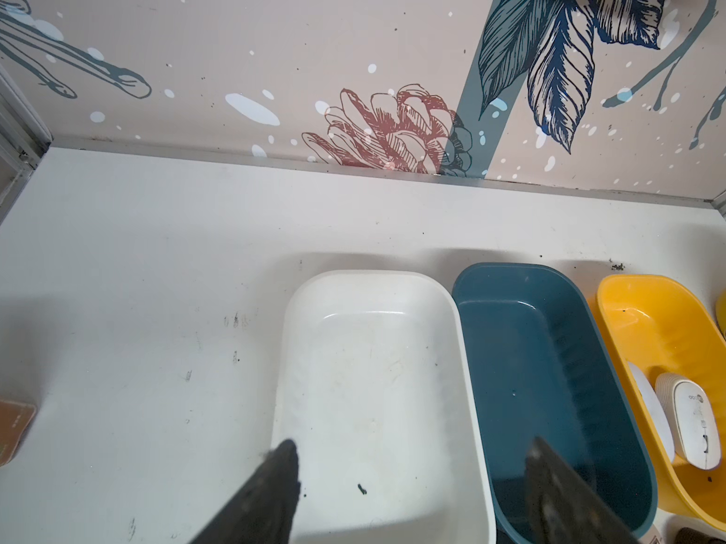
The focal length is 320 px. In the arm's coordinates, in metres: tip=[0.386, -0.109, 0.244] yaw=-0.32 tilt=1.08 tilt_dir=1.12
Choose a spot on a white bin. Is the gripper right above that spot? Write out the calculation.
White bin: pixel (377, 349)
Going straight down, the gripper lands at: (350, 484)
Error right in the picture ≈ 0.016 m
Error up in the picture ≈ 0.118 m
Picture right, in the arm's axes = (cos(yaw), sin(yaw)) = (cos(-0.32), sin(-0.32)) = (0.949, -0.315)
Picture up, in the arm's axes = (-sin(yaw), cos(yaw)) = (0.315, 0.949)
Move = error right × picture right + error up × picture up = 0.016 × (0.949, -0.315) + 0.118 × (0.315, 0.949) = (0.052, 0.107) m
Goal = tip + move = (0.386, -0.109) + (0.052, 0.107) = (0.438, -0.002) m
Distance to move = √(0.052² + 0.107²) = 0.119 m
Lined up (within 0.02 m)? 0.119 ≥ 0.02, so no
